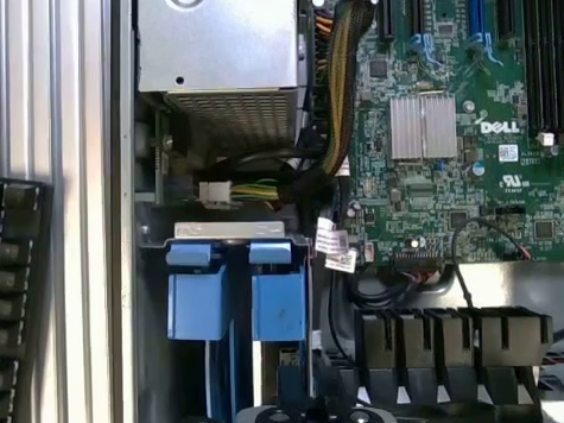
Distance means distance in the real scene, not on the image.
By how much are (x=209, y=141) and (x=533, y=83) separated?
222 mm

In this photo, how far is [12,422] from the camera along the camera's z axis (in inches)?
12.59

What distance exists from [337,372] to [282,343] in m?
0.07

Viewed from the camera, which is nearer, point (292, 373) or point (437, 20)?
point (292, 373)

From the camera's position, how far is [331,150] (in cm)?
24.7

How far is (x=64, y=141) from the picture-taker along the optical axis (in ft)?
1.14

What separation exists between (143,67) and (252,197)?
9.4cm

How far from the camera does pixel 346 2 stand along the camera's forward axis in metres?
0.25

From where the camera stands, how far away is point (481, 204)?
31.7 centimetres

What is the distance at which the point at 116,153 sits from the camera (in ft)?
1.14

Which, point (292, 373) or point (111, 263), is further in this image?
point (111, 263)

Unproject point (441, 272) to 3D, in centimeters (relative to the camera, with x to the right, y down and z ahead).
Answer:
(10.7, 4.1, 31.7)

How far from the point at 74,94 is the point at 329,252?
0.765 feet

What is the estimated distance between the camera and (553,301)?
330 mm

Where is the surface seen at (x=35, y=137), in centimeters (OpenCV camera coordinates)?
(-18.7, -5.6, 34.7)

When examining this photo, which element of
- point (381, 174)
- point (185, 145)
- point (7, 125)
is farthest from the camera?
point (7, 125)

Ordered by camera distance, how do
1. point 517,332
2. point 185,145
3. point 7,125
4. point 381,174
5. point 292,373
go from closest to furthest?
point 292,373 < point 185,145 < point 517,332 < point 381,174 < point 7,125

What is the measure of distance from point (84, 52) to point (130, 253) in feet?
0.80

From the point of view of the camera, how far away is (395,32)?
320mm

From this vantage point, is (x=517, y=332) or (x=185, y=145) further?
(x=517, y=332)

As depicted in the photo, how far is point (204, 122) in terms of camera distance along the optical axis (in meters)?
0.24

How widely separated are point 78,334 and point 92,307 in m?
0.02

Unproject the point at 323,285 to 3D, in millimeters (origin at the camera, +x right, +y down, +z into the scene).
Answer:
(28, 50, 321)
